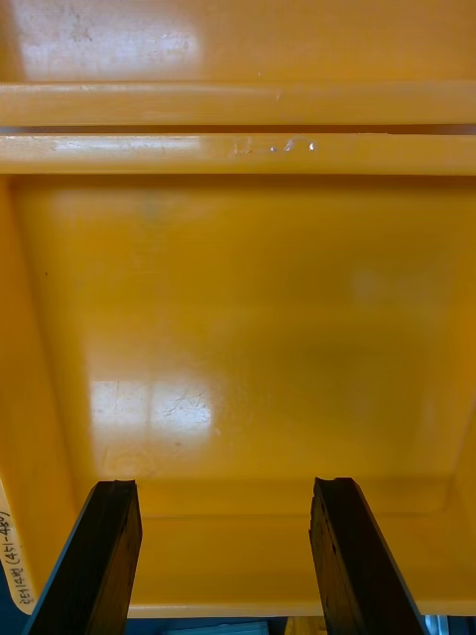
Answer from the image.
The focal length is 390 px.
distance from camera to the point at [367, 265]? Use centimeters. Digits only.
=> 23.7
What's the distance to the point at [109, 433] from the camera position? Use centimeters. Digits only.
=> 28.3
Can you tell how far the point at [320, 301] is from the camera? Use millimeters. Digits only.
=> 246
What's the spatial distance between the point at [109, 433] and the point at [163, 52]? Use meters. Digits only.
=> 0.243
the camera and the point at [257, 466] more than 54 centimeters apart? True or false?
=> False
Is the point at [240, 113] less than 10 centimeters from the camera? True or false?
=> False
